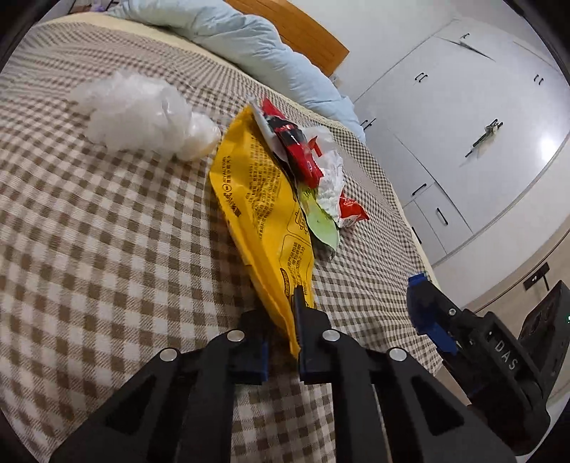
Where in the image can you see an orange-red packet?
(351, 210)

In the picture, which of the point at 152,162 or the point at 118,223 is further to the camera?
the point at 152,162

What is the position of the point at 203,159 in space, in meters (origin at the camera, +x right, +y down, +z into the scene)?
(-0.065, -0.067, 0.166)

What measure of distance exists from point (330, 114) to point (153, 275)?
0.85 metres

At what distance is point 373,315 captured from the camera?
21.2 cm

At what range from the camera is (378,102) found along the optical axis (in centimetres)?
157.4

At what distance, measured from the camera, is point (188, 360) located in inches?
2.61

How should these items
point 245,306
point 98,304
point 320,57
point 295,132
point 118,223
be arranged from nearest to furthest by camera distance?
point 98,304 < point 118,223 < point 245,306 < point 295,132 < point 320,57

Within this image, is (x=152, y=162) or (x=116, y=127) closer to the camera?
(x=116, y=127)

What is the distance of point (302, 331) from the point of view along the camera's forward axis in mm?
85

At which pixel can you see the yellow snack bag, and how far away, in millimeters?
(257, 199), 136 millimeters

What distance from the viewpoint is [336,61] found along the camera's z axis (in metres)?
1.39

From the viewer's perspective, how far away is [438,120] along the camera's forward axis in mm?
1088

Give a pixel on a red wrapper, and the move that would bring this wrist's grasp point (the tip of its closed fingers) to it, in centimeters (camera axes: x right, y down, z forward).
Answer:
(296, 150), offset (1.2, -10.9, 4.0)

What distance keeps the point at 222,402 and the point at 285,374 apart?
0.07m

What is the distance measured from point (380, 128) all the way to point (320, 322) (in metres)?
1.89

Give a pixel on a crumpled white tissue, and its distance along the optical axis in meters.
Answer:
[330, 178], 0.237 meters

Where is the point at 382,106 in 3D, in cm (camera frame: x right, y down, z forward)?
(89.4, -118.2, 153.4)

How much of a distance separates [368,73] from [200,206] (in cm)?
231.4

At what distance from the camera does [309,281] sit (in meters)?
0.15

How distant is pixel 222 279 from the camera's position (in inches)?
4.65

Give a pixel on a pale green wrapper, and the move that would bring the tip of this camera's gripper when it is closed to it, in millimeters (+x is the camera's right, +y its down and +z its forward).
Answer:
[322, 224], offset (39, -49, 75)
